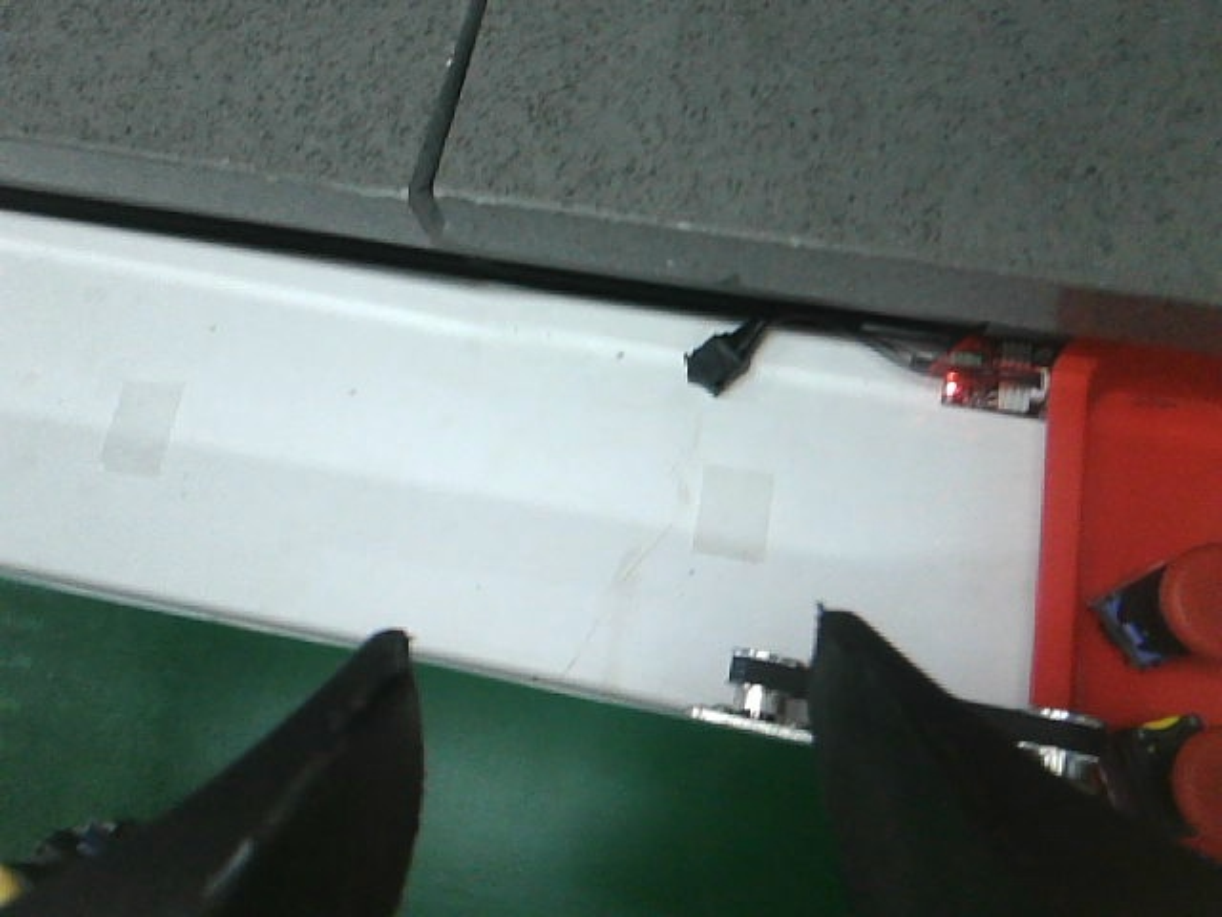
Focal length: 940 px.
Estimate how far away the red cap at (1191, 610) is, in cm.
28.9
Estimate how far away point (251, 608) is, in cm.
40.7
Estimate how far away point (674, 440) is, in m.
0.411
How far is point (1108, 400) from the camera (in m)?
0.390
